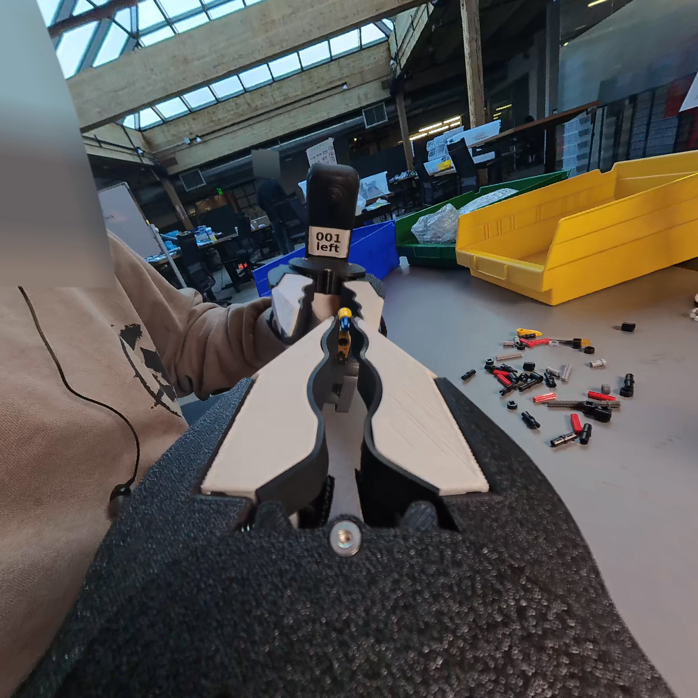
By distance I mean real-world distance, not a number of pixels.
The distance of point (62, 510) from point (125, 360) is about 123mm.
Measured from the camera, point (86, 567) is 177mm away.
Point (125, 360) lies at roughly 259mm from the camera.
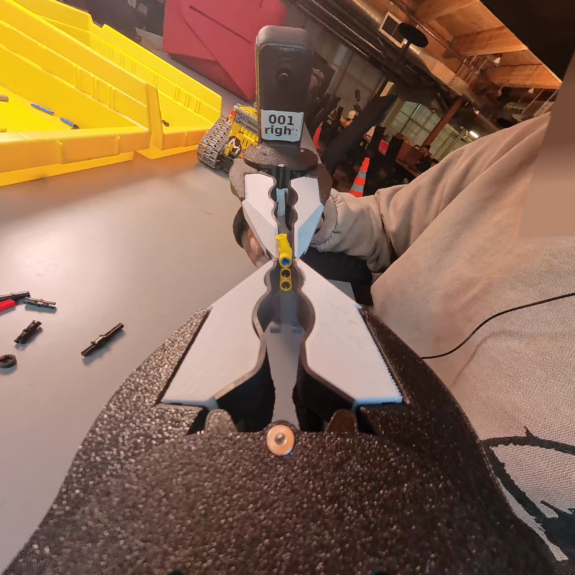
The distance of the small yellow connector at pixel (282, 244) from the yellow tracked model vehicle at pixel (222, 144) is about 413mm.
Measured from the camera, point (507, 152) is 269mm away.
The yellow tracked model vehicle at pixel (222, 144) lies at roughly 451mm from the camera.
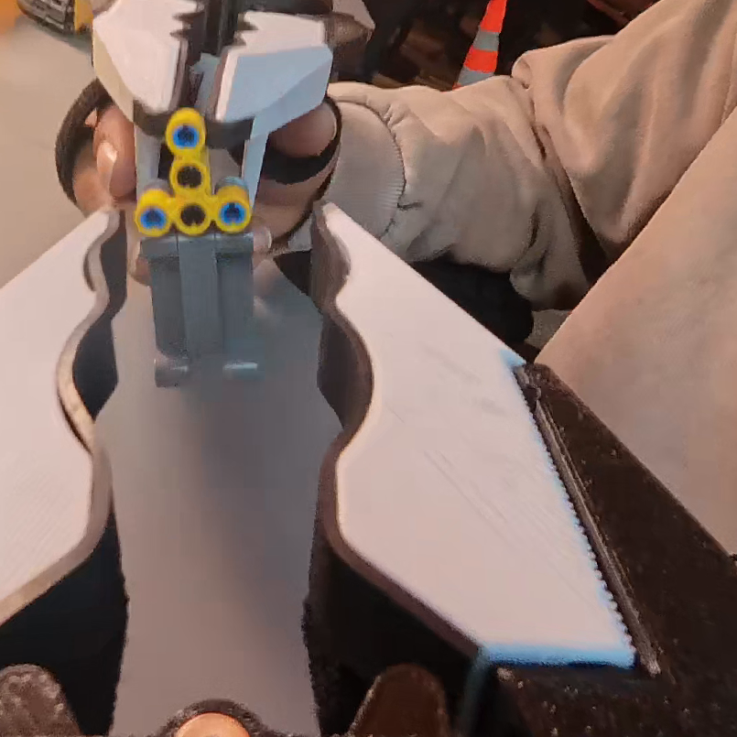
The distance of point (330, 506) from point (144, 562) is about 158mm.
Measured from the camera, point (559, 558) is 78mm away.
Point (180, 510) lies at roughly 237mm from the camera.
